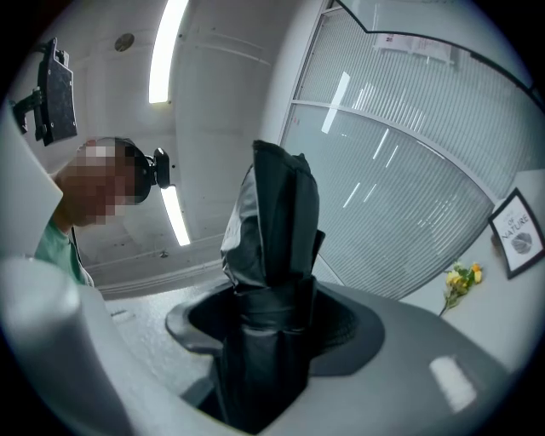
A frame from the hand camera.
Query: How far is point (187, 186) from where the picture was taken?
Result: Roughly 87.2 in
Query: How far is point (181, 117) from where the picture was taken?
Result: Roughly 55.5 in
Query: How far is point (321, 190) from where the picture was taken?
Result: Roughly 39.7 in
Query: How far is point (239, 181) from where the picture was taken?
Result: Roughly 108.8 in
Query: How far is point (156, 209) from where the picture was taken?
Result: Roughly 86.9 in
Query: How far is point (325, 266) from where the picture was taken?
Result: Roughly 42.7 in
